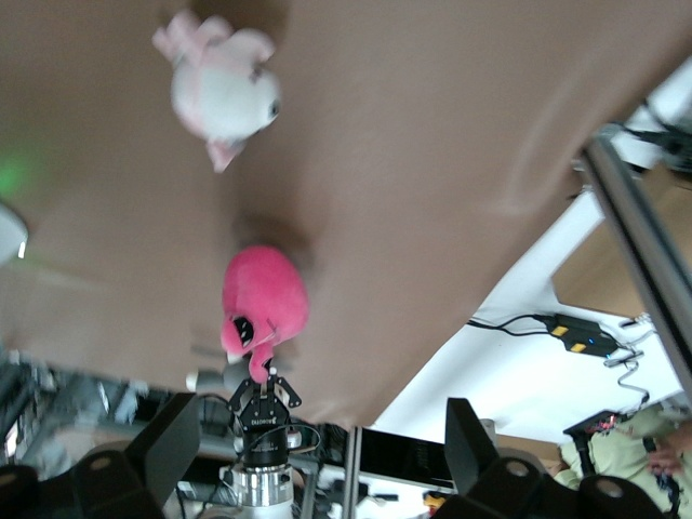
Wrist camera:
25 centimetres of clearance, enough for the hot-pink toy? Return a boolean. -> true
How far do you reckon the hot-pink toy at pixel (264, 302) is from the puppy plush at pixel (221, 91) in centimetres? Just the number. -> 33.1
